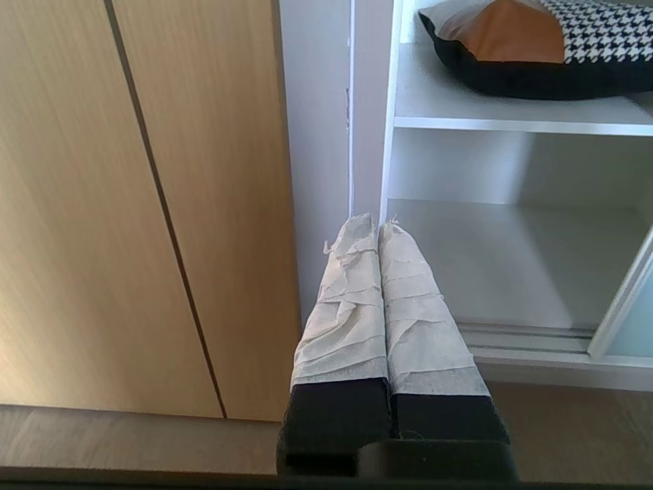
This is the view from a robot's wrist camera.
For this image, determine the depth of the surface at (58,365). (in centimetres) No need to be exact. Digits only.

79

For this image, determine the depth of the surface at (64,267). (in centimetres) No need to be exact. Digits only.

65

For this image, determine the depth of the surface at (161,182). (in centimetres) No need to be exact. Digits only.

55

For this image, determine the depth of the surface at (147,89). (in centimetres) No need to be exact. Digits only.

49

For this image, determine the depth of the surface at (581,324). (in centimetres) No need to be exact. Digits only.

99

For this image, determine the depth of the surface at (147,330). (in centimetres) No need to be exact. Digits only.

72

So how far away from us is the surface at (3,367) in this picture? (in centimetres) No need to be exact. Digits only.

81

